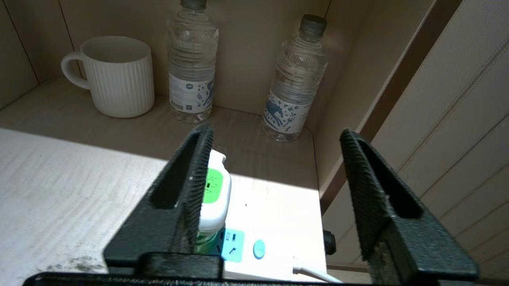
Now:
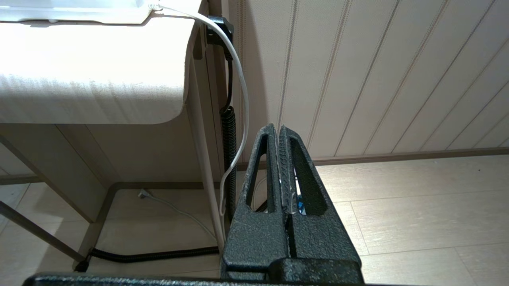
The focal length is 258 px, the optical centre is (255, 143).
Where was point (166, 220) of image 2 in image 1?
out of view
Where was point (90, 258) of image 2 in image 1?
out of view
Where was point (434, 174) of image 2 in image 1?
out of view
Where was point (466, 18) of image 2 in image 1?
out of view
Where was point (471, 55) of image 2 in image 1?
out of view
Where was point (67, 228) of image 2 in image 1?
out of view
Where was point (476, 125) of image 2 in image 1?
out of view
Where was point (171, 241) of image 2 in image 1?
out of view
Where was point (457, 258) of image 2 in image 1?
out of view
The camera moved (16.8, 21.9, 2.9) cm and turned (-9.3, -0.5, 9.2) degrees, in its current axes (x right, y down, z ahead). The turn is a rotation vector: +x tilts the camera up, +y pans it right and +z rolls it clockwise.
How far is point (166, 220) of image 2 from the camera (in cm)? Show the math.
In image 1: out of view, so can't triangulate
Depth by eye ≈ 92.6 cm
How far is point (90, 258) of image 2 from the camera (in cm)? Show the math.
In image 1: out of view, so can't triangulate
Depth by eye ≈ 83.3 cm
